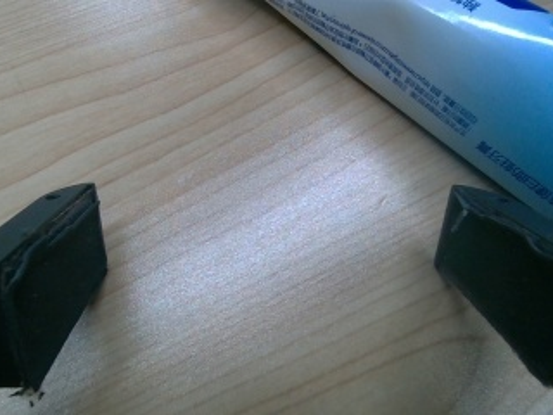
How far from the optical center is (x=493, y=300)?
0.08 m

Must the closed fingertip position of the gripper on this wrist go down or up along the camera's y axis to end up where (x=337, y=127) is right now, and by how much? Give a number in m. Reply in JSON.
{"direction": "up", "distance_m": 0.028}

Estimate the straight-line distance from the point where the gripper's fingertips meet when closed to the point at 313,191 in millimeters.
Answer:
13

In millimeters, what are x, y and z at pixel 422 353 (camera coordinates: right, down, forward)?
(38, 38, 101)

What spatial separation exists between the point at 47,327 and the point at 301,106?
97 mm

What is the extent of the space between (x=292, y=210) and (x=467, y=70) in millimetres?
61

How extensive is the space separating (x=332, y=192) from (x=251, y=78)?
0.05m

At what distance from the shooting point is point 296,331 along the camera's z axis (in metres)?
0.10

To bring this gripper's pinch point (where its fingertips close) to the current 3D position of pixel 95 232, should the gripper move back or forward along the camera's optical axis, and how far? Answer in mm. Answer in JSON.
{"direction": "back", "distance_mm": 29}

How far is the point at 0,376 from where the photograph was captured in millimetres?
58

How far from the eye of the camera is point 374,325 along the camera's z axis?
0.10 metres

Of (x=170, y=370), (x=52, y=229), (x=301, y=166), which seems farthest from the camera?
(x=301, y=166)

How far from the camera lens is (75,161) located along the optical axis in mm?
111

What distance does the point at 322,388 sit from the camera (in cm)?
9.5

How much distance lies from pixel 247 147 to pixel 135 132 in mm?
36

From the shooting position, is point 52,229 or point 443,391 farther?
point 443,391

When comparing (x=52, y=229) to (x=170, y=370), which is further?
(x=170, y=370)

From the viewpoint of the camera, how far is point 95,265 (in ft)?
0.28

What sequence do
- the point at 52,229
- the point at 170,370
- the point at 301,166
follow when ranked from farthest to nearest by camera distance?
1. the point at 301,166
2. the point at 170,370
3. the point at 52,229

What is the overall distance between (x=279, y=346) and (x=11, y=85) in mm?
120

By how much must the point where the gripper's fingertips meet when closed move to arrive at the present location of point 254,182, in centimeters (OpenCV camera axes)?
(-0.8, -1.0, 0.2)

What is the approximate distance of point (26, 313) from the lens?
59mm

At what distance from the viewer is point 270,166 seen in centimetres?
11.7

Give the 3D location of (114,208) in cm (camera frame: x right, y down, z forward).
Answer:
(-4.7, 0.0, 10.6)

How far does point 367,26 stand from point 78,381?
127 mm

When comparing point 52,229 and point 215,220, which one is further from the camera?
point 215,220

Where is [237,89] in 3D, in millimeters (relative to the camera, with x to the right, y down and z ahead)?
(-13, -40, 127)
